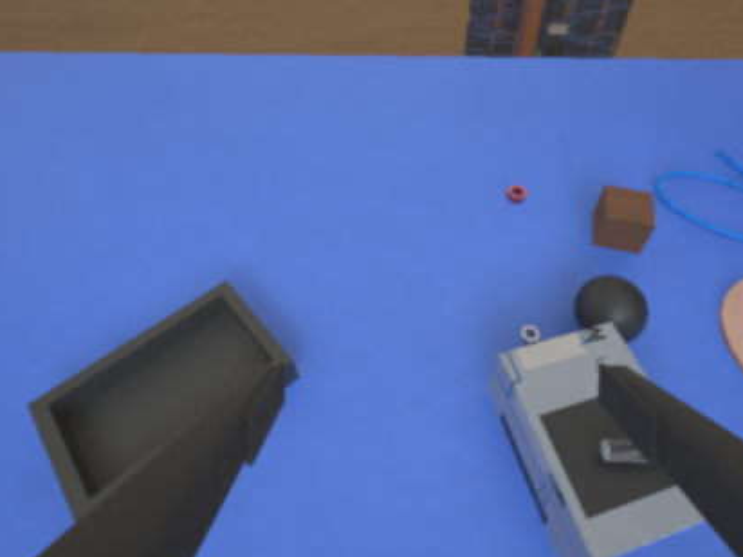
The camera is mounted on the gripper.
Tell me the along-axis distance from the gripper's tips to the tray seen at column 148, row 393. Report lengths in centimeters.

It's 13.4 cm.

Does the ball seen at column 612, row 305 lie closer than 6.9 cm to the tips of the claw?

no

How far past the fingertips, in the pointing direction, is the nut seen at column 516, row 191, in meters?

Looks like 0.250 m.

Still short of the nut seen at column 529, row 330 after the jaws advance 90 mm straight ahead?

yes

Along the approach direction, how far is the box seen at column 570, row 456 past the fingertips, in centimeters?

Close to 7.4 cm.

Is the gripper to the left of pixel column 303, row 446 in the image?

no

